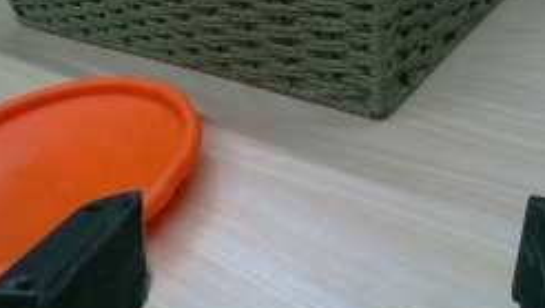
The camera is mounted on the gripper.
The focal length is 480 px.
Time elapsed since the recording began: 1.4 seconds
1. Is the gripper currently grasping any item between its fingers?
No, the space between the gripper's fingers is empty.
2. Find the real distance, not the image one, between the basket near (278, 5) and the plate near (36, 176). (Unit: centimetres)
about 15.2 cm
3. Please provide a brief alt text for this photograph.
A robot gripper's view of a round orange dish and a woven green container on a pale wood-grain surface.
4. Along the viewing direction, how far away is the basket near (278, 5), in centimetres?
about 24.8 cm
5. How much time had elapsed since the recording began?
1.4 seconds
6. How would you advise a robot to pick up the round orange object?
It should grip the raised rim gently and keep the object level while lifting it.
